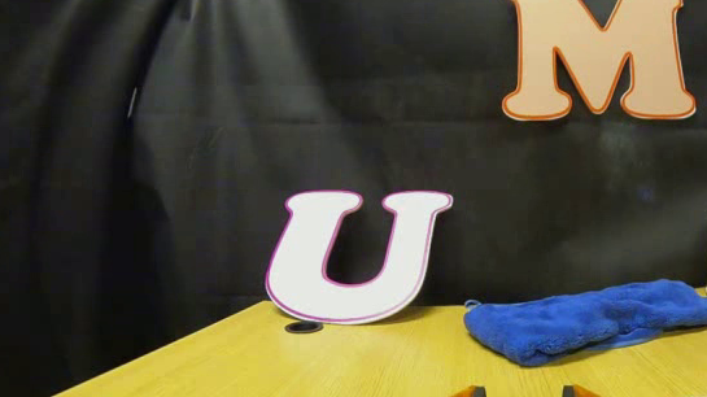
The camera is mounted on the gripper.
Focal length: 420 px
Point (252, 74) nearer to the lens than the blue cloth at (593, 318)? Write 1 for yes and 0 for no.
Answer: 0
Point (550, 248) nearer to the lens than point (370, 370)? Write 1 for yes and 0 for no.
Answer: 0
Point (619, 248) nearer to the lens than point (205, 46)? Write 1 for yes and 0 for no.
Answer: 1
